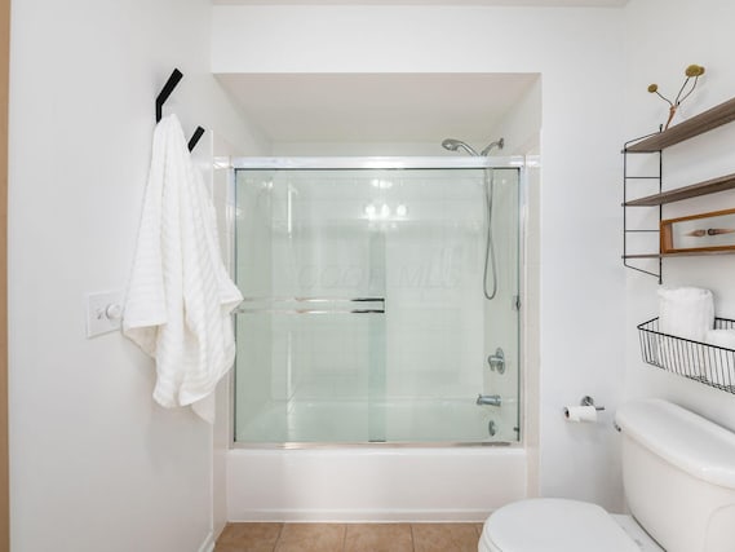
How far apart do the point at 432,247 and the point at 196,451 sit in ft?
4.47

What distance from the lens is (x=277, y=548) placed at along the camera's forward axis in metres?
1.66

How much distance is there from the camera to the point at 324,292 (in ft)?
6.44

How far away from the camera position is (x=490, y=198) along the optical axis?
1923 mm

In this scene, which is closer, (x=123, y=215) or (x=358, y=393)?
(x=123, y=215)

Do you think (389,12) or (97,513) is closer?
(97,513)

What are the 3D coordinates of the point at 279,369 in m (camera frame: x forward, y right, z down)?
(2.02, -0.44, 0.47)

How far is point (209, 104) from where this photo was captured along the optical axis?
167 cm

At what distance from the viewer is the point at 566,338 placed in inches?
65.2

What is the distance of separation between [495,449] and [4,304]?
178cm

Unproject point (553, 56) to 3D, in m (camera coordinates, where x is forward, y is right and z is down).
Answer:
(1.64, 0.78, -0.92)

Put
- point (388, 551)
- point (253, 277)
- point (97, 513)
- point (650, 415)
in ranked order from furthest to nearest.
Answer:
1. point (253, 277)
2. point (388, 551)
3. point (650, 415)
4. point (97, 513)

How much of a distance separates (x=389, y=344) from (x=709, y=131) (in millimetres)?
1469

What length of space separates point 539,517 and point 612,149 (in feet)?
4.69

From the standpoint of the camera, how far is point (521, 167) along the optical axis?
180 cm

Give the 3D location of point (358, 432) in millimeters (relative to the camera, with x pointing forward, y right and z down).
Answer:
(1905, -42, 752)

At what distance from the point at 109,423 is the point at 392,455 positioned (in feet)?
3.84

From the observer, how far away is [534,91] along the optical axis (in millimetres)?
1729

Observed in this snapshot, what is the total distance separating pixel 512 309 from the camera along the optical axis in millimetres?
1869

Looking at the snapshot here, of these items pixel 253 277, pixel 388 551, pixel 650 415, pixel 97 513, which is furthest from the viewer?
pixel 253 277

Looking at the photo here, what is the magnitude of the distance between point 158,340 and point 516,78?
1.71 meters

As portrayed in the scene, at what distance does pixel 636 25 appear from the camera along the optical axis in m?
1.57

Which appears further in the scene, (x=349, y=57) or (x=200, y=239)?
(x=349, y=57)
